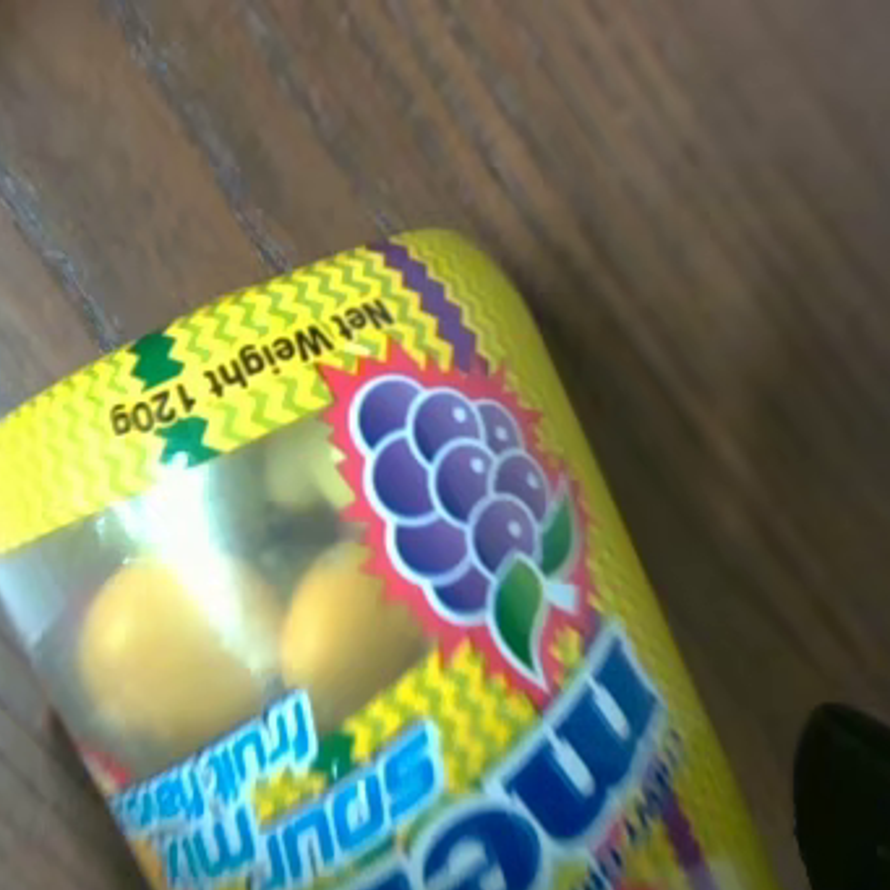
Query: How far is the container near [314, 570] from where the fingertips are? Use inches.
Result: 1.8in.
